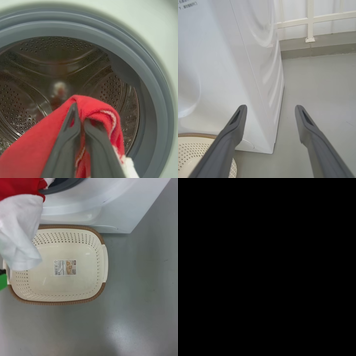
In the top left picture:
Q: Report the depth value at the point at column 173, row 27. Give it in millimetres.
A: 166
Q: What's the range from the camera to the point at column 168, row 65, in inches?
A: 7.0
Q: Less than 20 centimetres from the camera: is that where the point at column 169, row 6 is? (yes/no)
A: Yes
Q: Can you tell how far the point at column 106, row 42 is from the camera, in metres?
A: 0.160
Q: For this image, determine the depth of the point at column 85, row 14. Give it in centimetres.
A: 15.1
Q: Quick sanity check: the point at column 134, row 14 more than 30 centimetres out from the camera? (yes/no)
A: No
